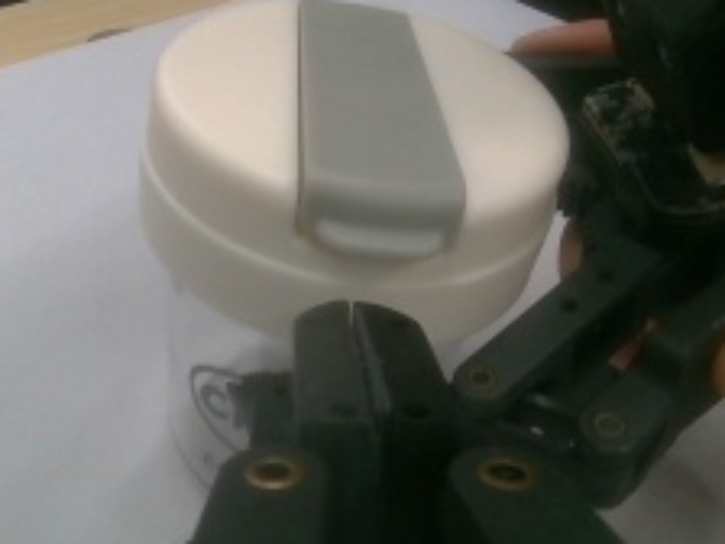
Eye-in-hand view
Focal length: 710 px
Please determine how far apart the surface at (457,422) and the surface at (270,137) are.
roughly 5.9 centimetres

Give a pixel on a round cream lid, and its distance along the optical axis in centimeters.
(357,150), 11.3 centimetres

